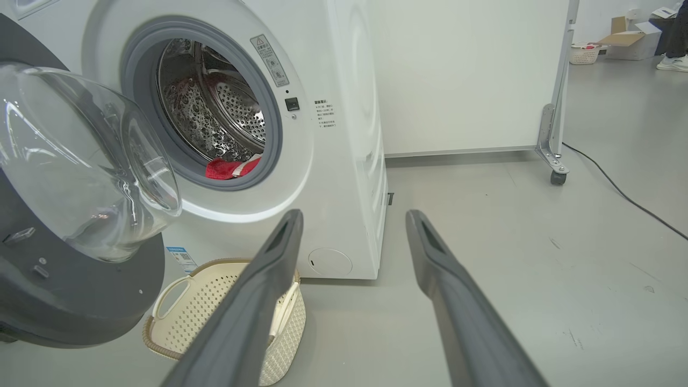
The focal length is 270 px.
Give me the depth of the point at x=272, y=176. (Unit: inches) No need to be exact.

In camera coordinates, the point at x=272, y=176 has a depth of 20 inches.

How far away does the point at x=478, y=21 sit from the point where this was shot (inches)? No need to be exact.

In this image, the depth of the point at x=478, y=21 is roughly 28 inches.

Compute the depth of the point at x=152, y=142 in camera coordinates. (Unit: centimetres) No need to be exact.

The camera sees the point at x=152, y=142 at a depth of 38 centimetres.

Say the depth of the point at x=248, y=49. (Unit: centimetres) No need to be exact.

The point at x=248, y=49 is at a depth of 37 centimetres.

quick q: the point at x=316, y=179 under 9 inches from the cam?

No

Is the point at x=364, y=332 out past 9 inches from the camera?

Yes

